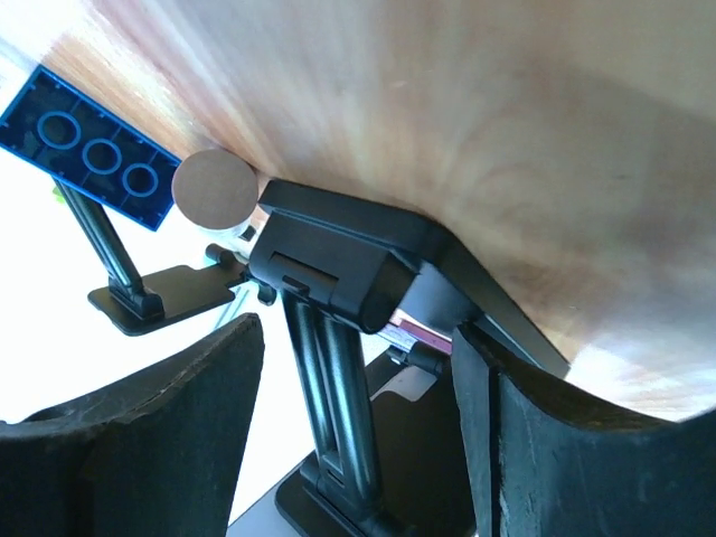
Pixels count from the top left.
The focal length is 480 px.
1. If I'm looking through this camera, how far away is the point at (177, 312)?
289 mm
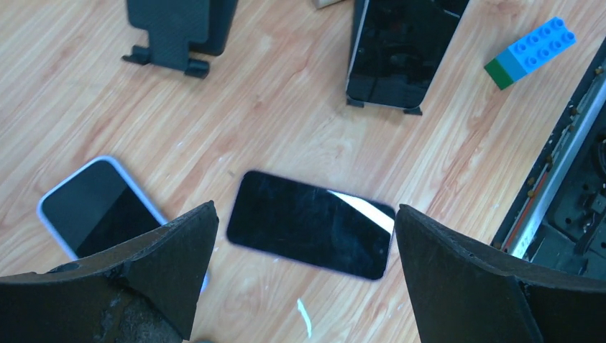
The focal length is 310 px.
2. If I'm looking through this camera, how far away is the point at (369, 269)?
272 mm
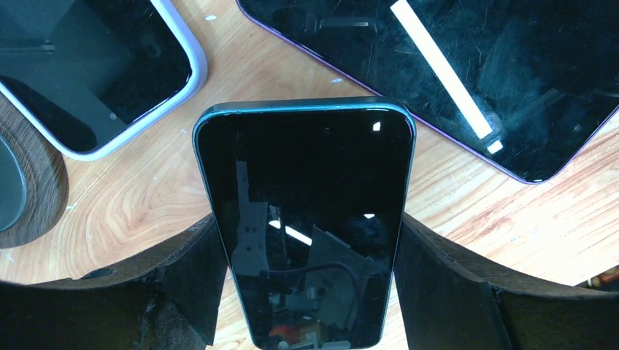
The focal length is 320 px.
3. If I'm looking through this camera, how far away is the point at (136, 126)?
127 mm
